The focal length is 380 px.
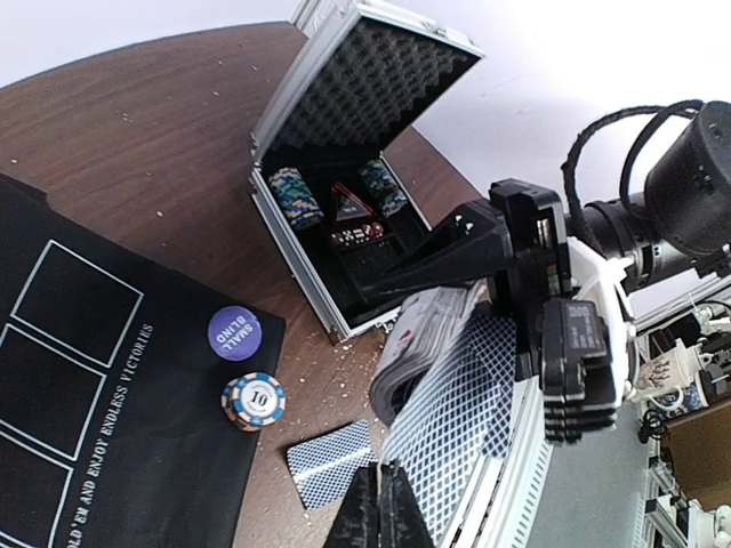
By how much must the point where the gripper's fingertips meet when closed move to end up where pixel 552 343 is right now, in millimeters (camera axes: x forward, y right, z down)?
(22, 56, -33)

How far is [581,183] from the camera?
63.0 centimetres

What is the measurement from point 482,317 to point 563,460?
1.532ft

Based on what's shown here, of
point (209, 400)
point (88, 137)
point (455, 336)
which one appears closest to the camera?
point (455, 336)

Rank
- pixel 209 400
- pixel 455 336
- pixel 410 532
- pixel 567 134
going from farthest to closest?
pixel 567 134
pixel 209 400
pixel 455 336
pixel 410 532

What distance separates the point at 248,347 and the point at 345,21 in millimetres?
278

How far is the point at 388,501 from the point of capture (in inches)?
2.87

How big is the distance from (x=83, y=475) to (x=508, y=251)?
0.308 m

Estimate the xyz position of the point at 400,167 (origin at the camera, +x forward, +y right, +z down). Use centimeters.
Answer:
(60.1, 3.9, -19.1)

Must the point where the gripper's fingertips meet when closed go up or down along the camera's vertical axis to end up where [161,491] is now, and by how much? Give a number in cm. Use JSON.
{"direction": "down", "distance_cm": 9.9}

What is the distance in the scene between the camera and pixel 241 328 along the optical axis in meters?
0.312

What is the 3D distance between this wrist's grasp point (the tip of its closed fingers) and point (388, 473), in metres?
0.011

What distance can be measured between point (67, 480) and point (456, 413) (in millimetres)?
270

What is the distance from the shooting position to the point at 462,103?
0.679 m

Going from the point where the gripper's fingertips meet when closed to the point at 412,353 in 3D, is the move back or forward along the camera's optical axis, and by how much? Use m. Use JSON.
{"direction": "forward", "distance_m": 0.038}

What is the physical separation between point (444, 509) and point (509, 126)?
70.3cm

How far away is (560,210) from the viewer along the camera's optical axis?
159 mm

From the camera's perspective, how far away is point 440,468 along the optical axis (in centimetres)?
11.1

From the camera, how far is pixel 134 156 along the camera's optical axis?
33.8 centimetres

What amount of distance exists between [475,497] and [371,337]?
0.220 metres

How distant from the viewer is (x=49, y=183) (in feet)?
0.886

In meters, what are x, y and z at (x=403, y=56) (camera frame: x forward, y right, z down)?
(0.341, 0.028, -0.231)

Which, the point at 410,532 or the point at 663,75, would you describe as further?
the point at 663,75

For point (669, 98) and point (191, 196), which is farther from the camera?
point (669, 98)

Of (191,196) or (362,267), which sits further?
(362,267)

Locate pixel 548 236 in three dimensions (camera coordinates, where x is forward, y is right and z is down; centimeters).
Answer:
(16.7, 8.1, -2.3)

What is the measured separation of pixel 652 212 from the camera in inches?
6.28
